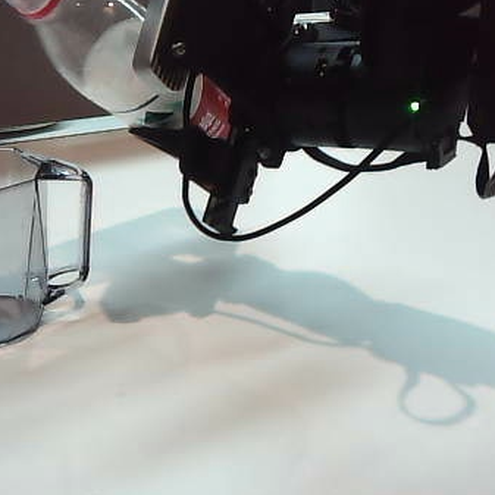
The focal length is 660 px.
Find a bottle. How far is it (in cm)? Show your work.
Location: (84, 19)
Edge pixels: (60, 72), (132, 0)
Size in pixels = √((132 − 60)² + (72 − 0)²) = 102 px
Physical size ≈ 5.8 cm
Depth = focal length × physical size / size in pixels = 660 × 5.8 / 102 = 37.5 cm
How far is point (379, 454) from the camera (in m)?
0.335
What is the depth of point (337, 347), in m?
0.416
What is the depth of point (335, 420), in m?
0.356
